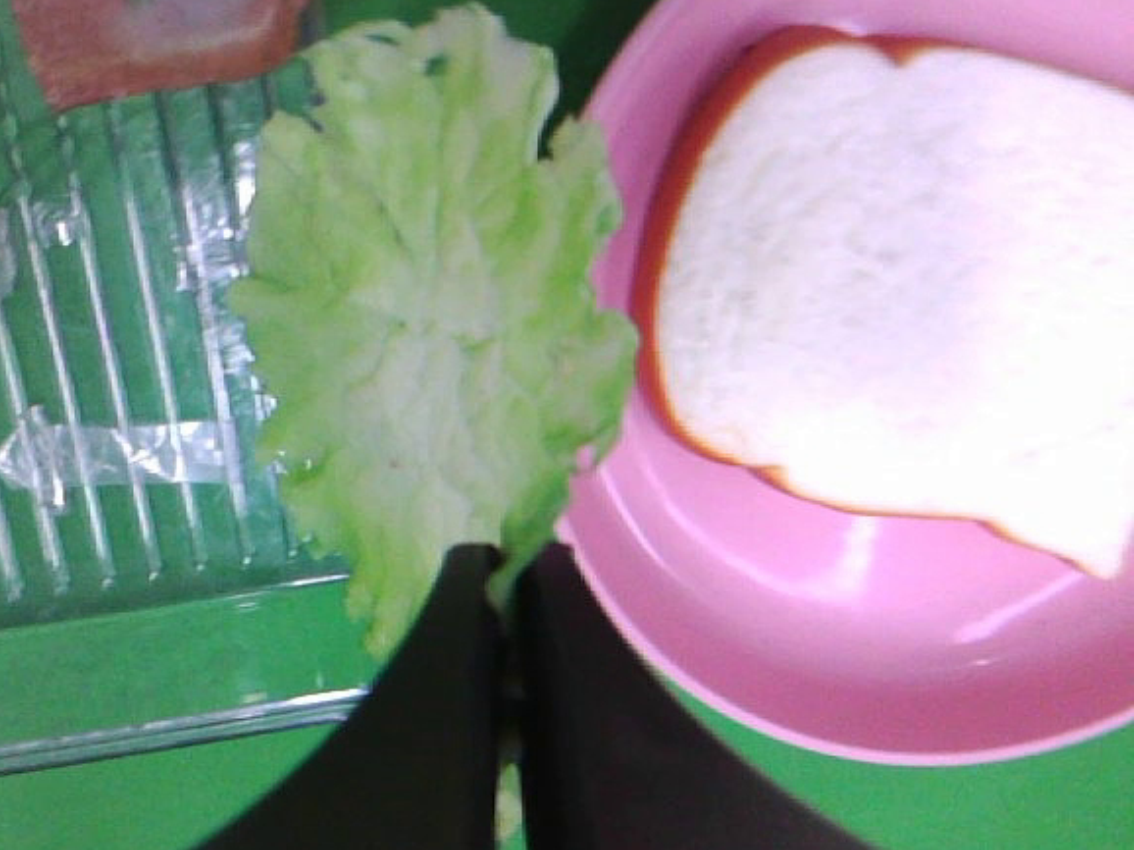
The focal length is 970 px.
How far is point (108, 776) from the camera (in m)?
0.250
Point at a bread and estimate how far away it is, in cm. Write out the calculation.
Pixel: (887, 275)
Edge pixels: (856, 509), (978, 49)
Apparent span = √((978 − 856)² + (509 − 49)²) = 476 px
Real span ≈ 10.0 cm
Distance = focal length × real span ÷ apparent span = 970 × 10.0 ÷ 476 = 20.4 cm
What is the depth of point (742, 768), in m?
0.072
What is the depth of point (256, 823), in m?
0.065
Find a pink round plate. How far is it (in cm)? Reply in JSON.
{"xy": [883, 638], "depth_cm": 24.5}
